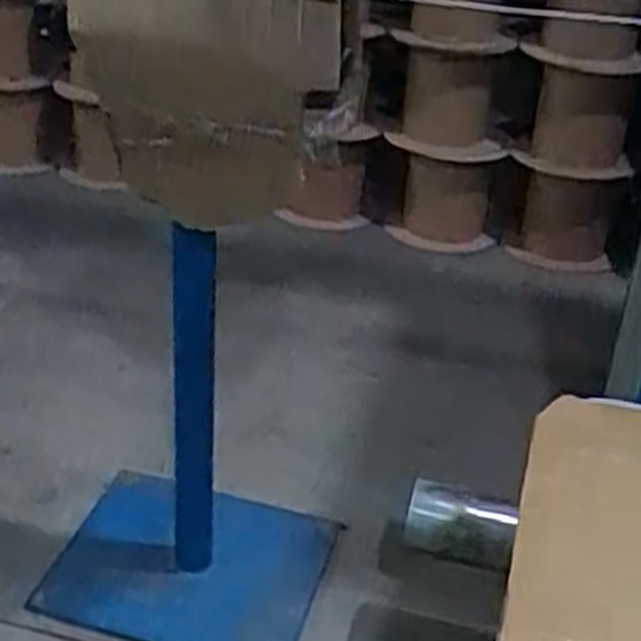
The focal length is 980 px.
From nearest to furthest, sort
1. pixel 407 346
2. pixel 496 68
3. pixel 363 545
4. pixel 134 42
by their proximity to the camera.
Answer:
pixel 134 42, pixel 363 545, pixel 407 346, pixel 496 68

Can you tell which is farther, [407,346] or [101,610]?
[407,346]

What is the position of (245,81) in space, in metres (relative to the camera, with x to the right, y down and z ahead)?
(-0.091, -0.289, 1.186)

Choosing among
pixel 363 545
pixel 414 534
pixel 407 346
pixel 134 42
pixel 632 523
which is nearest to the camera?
pixel 632 523

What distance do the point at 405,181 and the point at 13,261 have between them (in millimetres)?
1165

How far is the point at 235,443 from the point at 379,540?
439 mm

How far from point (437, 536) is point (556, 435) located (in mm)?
658

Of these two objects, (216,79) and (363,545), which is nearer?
(216,79)

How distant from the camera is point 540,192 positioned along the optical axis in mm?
2853

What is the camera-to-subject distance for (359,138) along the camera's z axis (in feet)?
9.60

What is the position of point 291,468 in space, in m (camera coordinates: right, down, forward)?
(-0.059, 0.300, 1.995)

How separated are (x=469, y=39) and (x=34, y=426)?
139.4cm

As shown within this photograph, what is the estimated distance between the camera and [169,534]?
5.728ft

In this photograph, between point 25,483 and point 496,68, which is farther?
point 496,68

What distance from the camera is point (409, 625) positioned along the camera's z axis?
64.70 inches

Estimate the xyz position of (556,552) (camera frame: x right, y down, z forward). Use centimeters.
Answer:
(18.0, 17.8, 76.2)

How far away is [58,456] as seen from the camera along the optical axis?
2.03m

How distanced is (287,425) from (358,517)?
0.32 m

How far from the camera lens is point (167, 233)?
258.3cm

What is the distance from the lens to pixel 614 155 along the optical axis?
8.635 feet

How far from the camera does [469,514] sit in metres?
1.47

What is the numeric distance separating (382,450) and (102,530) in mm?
568

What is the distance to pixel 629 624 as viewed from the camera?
2.309 feet
